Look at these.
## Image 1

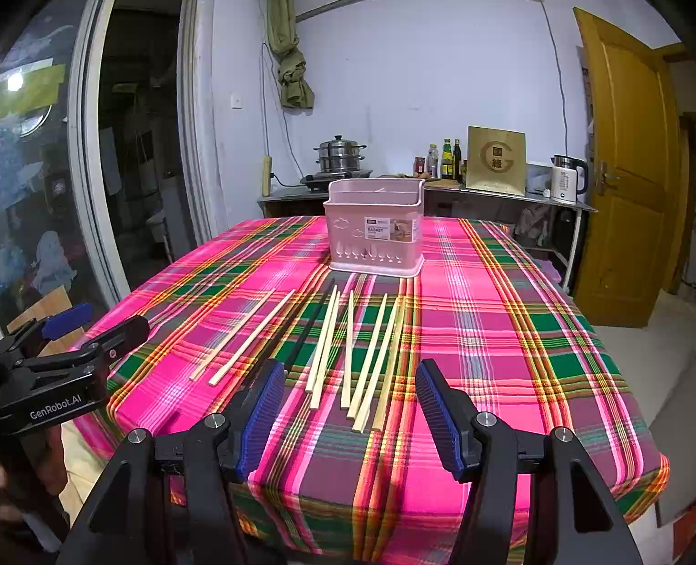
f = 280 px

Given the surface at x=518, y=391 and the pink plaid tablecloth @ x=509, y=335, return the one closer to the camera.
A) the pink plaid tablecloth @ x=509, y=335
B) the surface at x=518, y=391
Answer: B)
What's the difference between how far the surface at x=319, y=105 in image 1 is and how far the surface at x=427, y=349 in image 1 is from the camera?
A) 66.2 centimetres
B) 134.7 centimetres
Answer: B)
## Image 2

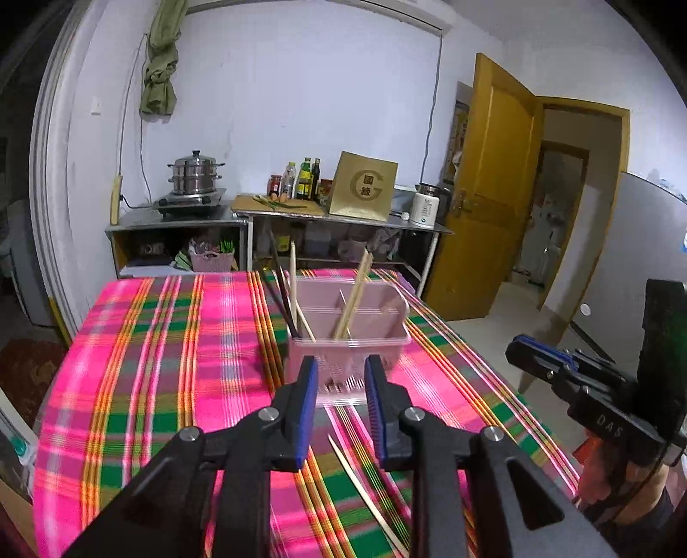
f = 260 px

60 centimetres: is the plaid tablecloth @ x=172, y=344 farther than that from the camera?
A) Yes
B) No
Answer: B)
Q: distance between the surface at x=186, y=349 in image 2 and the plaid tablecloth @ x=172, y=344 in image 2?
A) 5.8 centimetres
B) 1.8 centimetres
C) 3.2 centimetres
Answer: C)
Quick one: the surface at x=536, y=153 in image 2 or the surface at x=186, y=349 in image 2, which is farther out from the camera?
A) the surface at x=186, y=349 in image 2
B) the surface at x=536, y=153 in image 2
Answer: B)
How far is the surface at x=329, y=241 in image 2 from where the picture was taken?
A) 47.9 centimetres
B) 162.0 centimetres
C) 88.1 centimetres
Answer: B)
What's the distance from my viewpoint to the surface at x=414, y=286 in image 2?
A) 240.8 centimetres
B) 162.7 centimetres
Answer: B)
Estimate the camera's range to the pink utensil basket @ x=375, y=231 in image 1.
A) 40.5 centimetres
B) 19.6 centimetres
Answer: A)
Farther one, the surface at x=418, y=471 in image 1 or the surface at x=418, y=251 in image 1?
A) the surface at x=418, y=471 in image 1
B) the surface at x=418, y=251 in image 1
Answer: B)
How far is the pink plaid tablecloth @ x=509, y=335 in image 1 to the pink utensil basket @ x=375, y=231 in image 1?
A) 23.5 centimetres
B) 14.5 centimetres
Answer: A)
